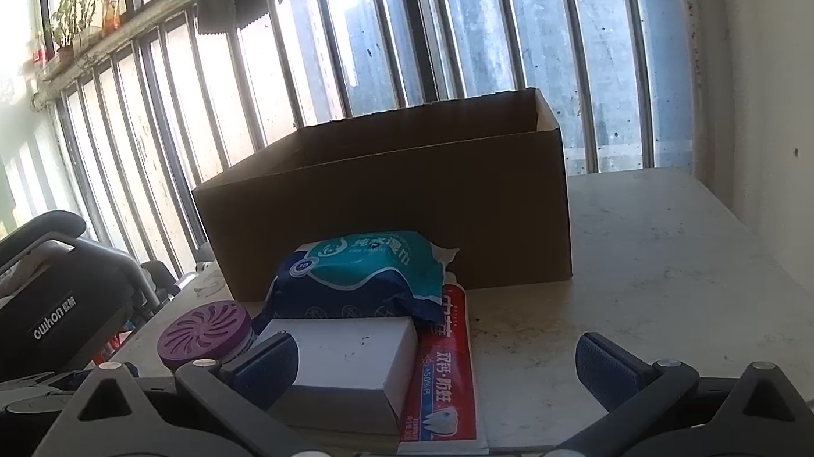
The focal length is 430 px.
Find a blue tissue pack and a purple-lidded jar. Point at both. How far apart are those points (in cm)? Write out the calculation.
Blue tissue pack: at (369, 272), depth ~ 23.6 cm
Purple-lidded jar: at (216, 330), depth ~ 22.3 cm
Gap across the image ~ 9.7 cm
Depth gap = 23.6 - 22.3 = 1.3 cm
Distance = sqrt(gap across the image**2 + depth gap**2) = sqrt(9.7**2 + 1.3**2) = 9.8 cm
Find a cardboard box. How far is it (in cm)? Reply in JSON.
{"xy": [469, 173], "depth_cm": 26.3}
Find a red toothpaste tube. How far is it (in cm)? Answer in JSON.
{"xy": [440, 422], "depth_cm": 18.4}
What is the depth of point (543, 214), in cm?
26.9
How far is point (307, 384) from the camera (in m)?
0.186
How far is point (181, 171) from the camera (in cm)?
102.9
